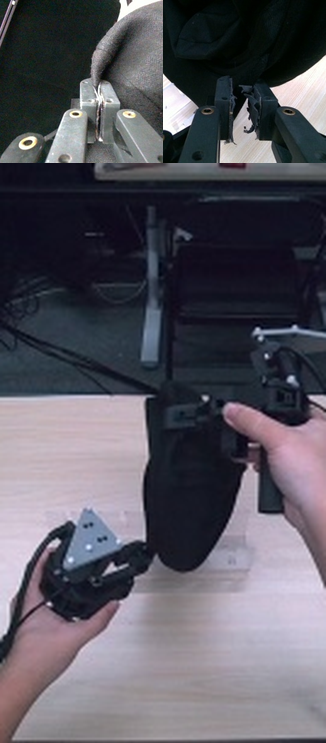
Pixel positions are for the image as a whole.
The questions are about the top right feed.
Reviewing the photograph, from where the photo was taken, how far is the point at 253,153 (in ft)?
0.735

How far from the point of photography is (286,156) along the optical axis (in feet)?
0.225

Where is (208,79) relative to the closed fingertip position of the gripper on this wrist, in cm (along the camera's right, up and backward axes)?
(-4.0, 1.0, -5.8)

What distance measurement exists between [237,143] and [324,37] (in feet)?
0.643

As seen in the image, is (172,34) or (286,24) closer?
(286,24)

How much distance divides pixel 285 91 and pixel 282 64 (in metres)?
0.199

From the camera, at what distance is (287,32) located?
90 mm

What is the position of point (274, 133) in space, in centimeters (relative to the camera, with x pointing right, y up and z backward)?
(1.5, -2.7, -7.9)

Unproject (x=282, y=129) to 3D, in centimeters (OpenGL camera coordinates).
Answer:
(1.6, -2.1, -6.8)

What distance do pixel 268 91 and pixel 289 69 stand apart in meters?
0.033

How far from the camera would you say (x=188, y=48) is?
0.476 ft

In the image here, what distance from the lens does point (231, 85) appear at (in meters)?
0.103

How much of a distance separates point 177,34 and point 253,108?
4.56 inches

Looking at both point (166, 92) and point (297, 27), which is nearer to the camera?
point (297, 27)

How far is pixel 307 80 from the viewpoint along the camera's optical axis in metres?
0.327

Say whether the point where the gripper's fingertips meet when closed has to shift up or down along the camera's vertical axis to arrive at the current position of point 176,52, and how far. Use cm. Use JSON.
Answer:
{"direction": "up", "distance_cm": 3.8}

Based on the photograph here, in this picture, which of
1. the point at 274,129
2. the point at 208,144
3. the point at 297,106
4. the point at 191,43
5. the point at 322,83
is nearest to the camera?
the point at 208,144

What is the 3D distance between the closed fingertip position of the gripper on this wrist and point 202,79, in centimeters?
7.9

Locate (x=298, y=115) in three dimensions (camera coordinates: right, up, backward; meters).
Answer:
(0.025, -0.016, -0.072)

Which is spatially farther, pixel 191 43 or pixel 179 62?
pixel 179 62

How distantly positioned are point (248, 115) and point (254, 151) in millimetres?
60

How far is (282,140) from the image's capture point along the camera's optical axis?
7.2cm

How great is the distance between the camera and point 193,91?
18.8cm

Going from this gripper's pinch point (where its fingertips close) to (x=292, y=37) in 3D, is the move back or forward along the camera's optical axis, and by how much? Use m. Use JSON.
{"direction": "back", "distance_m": 0.022}

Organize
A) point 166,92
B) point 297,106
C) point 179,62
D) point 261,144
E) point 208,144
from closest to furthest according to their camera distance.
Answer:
point 208,144 < point 179,62 < point 166,92 < point 261,144 < point 297,106

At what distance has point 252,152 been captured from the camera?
22.5 cm

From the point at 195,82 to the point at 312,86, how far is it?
9.51 inches
